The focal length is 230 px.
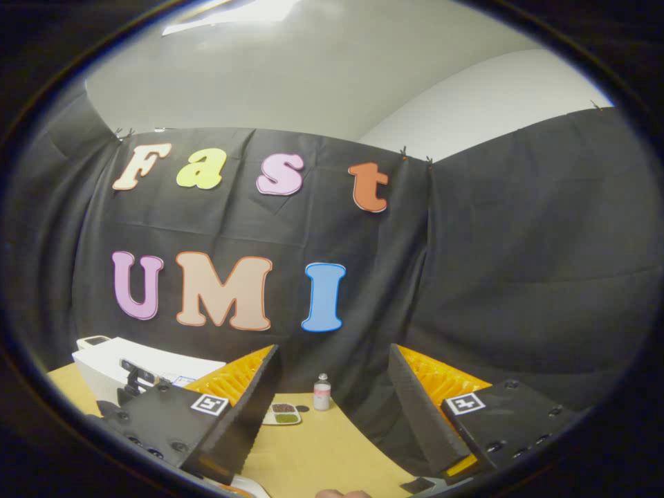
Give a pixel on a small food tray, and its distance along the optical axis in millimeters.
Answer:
[283,413], 543 millimeters

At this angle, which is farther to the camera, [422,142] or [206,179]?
[422,142]

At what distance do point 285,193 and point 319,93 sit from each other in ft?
5.45

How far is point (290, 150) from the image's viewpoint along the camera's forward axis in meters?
0.87

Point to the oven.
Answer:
[129,366]

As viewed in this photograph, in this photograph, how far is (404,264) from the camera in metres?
0.91

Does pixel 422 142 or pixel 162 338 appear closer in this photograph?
pixel 162 338

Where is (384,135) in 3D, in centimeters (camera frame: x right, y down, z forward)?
(47.6, -119.6, 176.7)

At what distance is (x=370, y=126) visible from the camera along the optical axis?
2.09 meters

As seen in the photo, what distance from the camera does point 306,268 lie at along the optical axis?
80.7 centimetres

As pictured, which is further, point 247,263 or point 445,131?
point 445,131

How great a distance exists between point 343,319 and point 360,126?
2266 millimetres

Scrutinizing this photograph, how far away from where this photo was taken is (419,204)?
97.9 centimetres

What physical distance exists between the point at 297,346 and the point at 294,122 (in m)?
2.40

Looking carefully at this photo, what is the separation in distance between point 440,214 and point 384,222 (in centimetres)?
26.9

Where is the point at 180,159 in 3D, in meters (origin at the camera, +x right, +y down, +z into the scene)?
(-0.654, -0.441, 0.714)

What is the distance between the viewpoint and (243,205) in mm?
779

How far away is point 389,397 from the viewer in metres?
0.82

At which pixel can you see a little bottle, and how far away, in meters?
(322, 392), 0.616 meters

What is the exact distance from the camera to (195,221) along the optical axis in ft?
2.34
